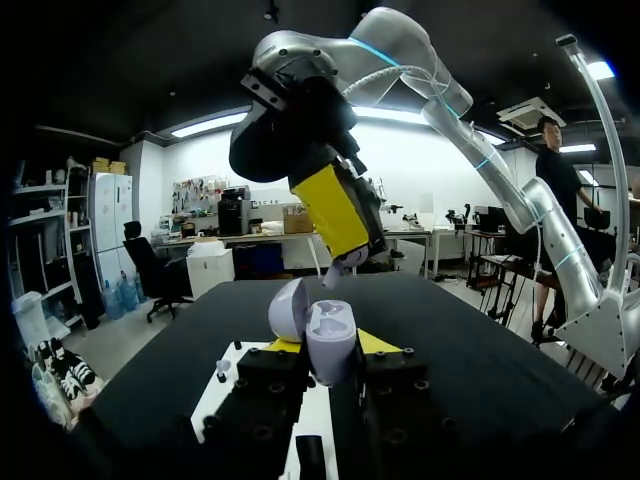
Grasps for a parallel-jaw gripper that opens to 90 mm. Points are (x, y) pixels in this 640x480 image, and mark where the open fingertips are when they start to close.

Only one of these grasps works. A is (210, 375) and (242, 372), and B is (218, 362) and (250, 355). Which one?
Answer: A

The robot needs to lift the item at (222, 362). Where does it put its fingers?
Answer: [[203, 380], [249, 371]]

